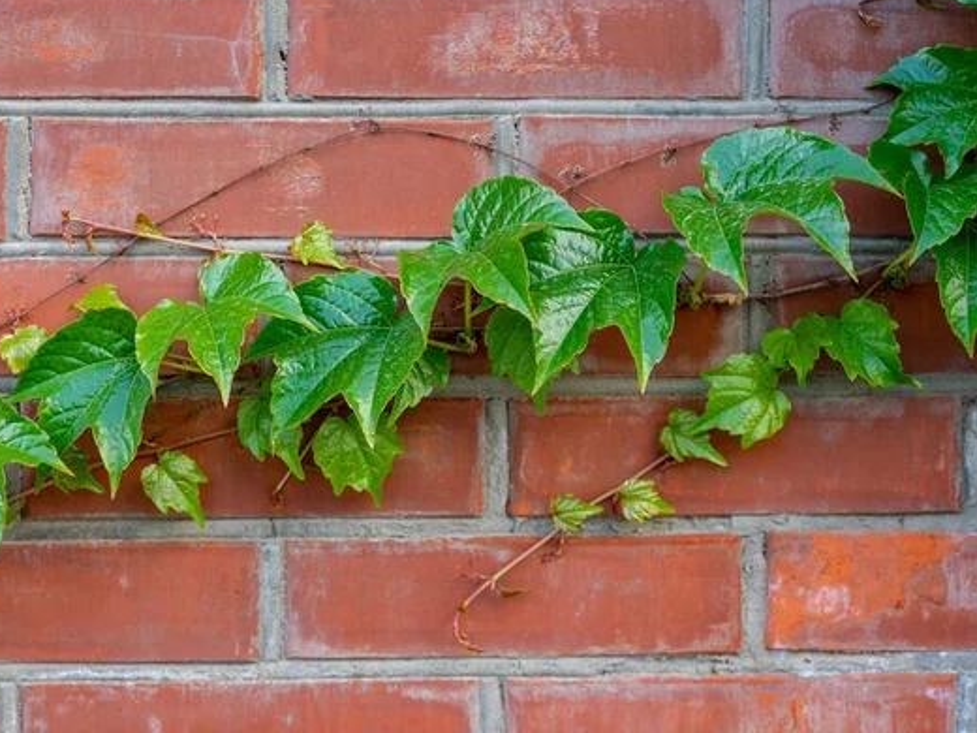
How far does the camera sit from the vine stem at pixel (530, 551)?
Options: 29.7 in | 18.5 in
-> 29.7 in
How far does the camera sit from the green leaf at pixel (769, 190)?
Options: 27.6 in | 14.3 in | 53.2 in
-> 27.6 in
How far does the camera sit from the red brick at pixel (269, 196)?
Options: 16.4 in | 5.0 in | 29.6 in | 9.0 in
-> 29.6 in
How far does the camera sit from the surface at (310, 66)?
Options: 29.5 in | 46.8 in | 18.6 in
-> 29.5 in
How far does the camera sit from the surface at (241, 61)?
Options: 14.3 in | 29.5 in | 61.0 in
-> 29.5 in
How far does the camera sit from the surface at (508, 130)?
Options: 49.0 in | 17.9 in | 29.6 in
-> 29.6 in
